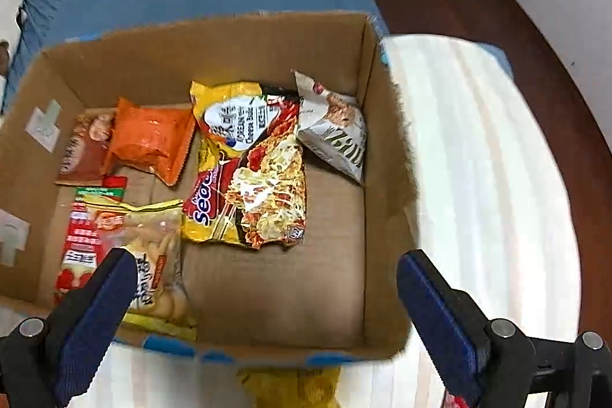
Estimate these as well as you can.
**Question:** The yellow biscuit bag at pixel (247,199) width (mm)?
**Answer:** ~90 millimeters

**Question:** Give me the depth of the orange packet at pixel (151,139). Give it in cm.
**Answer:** ~31.6 centimeters

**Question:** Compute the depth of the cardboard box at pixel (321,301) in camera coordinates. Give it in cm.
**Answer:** ~26.4 centimeters

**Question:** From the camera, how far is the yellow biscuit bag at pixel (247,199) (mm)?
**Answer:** ~278 millimeters

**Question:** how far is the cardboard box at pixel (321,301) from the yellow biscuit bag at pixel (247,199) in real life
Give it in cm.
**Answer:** ~10.0 centimeters

